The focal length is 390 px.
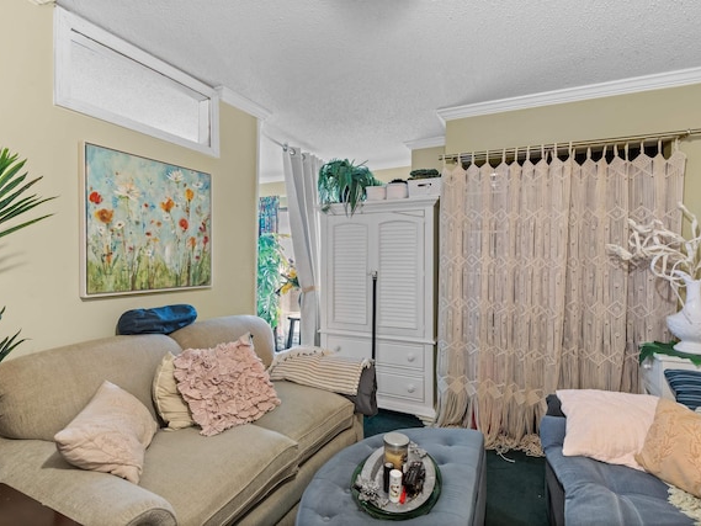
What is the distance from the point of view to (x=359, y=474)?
1536mm

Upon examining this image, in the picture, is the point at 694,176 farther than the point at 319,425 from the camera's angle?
Yes

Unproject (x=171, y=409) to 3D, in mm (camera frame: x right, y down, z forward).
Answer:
(-838, 688, 1813)

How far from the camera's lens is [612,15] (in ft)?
6.06

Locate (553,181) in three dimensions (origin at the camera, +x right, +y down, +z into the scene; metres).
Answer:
(1.40, -0.56, 2.68)

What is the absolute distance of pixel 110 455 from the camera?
51.8 inches

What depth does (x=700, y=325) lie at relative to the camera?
2133mm

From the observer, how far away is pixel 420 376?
317 centimetres

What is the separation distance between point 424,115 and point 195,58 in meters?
1.72

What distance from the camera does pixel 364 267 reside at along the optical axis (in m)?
3.37

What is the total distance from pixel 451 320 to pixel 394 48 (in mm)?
1909

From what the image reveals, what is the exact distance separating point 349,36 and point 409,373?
2455 millimetres

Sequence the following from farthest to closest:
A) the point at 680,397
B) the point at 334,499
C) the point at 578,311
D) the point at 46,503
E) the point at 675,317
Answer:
the point at 578,311
the point at 675,317
the point at 680,397
the point at 334,499
the point at 46,503

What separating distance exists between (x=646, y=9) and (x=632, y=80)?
828 mm

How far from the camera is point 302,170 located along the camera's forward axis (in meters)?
3.76

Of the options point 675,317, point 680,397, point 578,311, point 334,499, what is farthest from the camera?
point 578,311

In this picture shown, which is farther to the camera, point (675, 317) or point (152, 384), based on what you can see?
point (675, 317)

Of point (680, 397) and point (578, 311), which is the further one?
point (578, 311)

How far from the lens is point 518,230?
281 cm

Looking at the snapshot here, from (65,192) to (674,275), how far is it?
11.3 feet

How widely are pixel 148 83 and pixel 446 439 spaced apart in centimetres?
266

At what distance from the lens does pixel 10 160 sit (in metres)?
1.10

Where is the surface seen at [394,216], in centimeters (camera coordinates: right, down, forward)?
(37, -39, 325)
